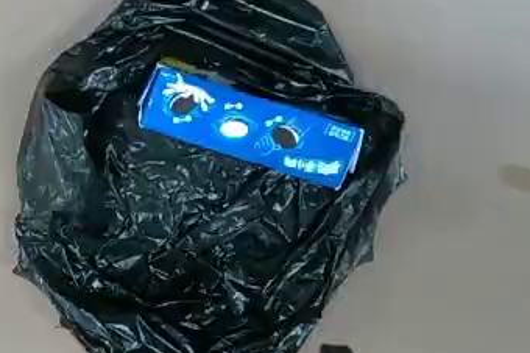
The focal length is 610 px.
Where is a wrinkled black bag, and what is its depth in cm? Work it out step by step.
Position in the image: (192, 264)
Edge pixels: (60, 317), (341, 55)
Size in pixels = √((341 - 60)² + (317 - 55)²) = 384 px
Real size ≈ 33.5 cm
Distance from the camera = focal length × real size / size in pixels = 610 × 33.5 / 384 = 53.2 cm
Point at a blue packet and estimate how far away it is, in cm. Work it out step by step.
Position in the image: (184, 105)
Edge pixels: (144, 92), (356, 161)
Size in pixels = √((356 - 144)² + (161 - 92)²) = 223 px
Real size ≈ 18.1 cm
Distance from the camera = focal length × real size / size in pixels = 610 × 18.1 / 223 = 49.5 cm
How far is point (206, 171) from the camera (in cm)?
55.4
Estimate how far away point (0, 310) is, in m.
0.60
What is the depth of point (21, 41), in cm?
52.2
